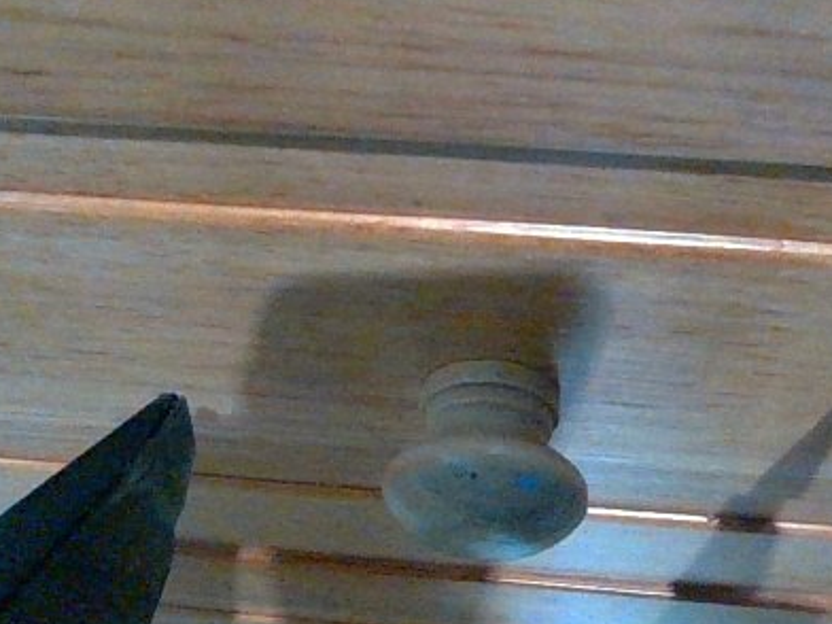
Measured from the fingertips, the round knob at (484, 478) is 0.01 m away.
